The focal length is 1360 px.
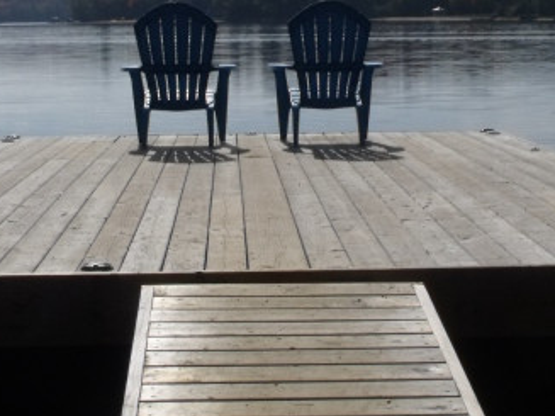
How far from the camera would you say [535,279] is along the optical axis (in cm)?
389

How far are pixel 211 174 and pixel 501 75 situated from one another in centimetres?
1702

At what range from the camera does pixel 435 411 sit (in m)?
3.12

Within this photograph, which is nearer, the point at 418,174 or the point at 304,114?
the point at 418,174

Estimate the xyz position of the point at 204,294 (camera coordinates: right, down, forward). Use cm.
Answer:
(-21, 24, 385)

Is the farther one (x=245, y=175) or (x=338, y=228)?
(x=245, y=175)

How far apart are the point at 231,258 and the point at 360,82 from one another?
3.30 m

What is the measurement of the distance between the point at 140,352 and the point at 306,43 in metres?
4.09

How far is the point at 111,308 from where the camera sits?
153 inches

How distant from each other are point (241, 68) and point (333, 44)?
18.2m

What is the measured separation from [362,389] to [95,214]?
1.91 m

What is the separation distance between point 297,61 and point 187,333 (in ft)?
12.9

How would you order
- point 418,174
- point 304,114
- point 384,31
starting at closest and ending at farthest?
point 418,174 → point 304,114 → point 384,31

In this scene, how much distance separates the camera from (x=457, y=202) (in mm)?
5092

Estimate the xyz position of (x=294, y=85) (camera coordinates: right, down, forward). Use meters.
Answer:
(0.24, -1.75, 19.37)

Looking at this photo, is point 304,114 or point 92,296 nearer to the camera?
point 92,296

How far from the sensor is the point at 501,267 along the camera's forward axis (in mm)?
3907

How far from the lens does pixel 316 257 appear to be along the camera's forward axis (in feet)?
13.6

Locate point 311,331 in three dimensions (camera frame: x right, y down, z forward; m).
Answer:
(0.09, 0.33, 3.59)

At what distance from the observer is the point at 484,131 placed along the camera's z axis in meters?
8.10

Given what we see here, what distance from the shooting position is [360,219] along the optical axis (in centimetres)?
477

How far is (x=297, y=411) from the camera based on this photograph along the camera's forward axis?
3.14 m

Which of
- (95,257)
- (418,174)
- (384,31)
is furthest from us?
(384,31)
